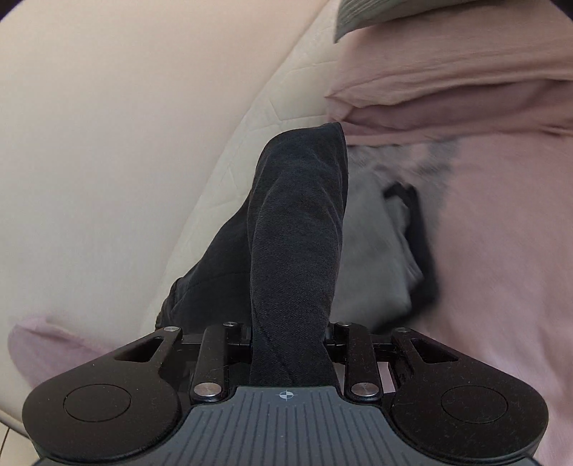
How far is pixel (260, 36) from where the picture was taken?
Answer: Pixel (260, 36) sits about 29.8 in away.
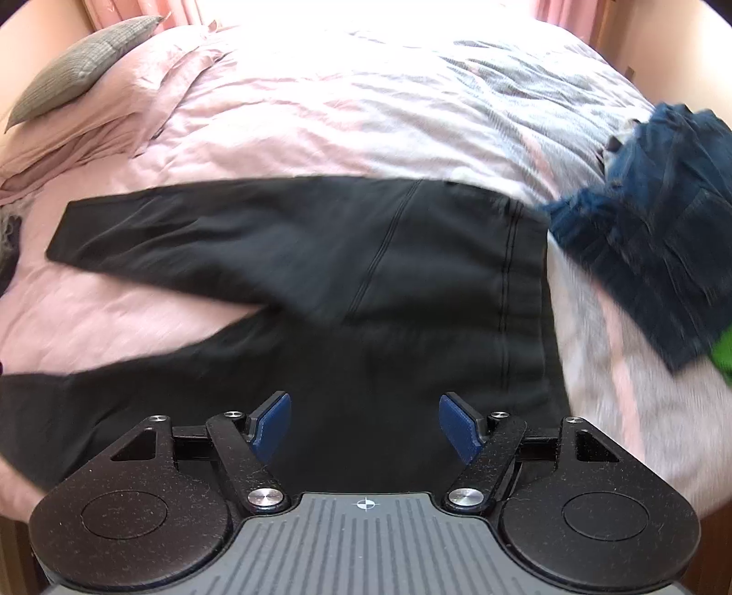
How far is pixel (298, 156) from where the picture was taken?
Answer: Pixel (298, 156) sits about 18.8 in away.
